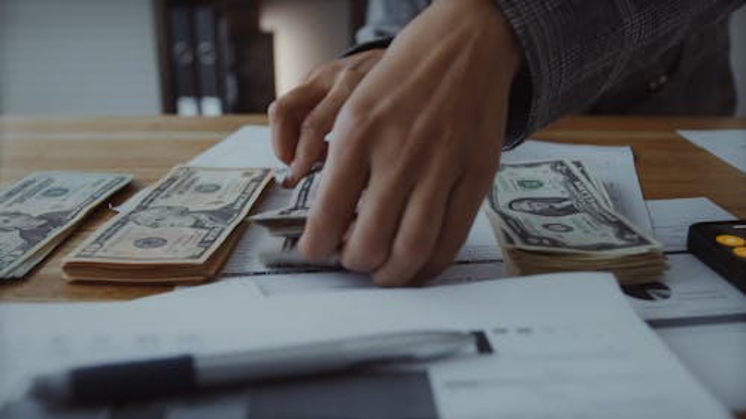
The longest visible dimension of the black pen is 0.158 metres.
The estimated depth of the black pen from the camera is 0.370 metres.
The direct distance between the black pen seen at (243, 367) and the folded bundle of cash seen at (172, 228) works out to 0.140 metres.
The image puts the folded bundle of cash seen at (172, 228) at a depth of 0.492 metres.
From the image, the width of the black pen is estimated at 0.010 metres.
